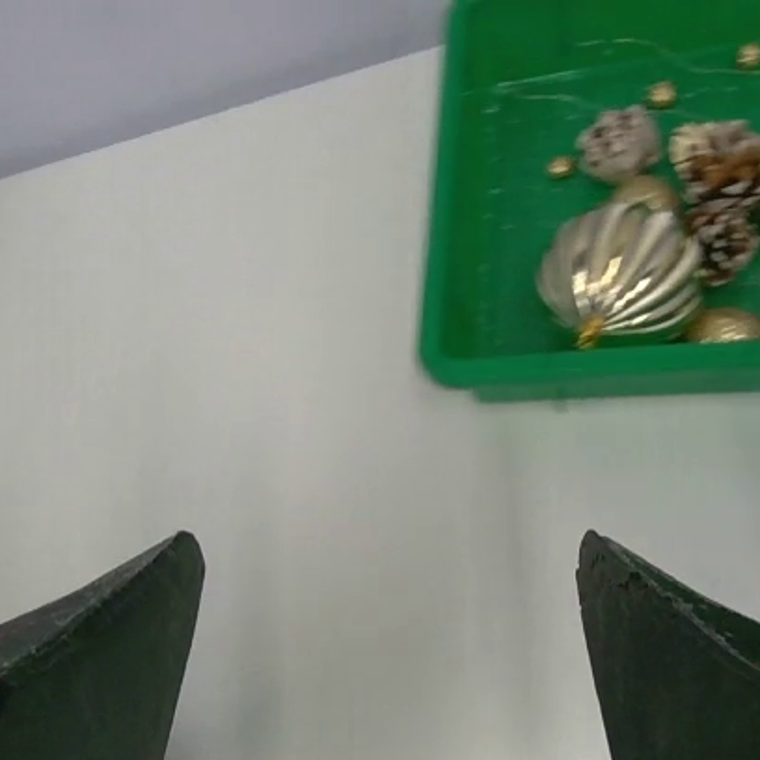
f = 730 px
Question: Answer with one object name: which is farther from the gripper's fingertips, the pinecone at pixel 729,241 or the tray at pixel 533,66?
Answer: the tray

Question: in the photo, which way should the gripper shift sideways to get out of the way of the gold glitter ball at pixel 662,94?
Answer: left

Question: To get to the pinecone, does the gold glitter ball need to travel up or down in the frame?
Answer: down

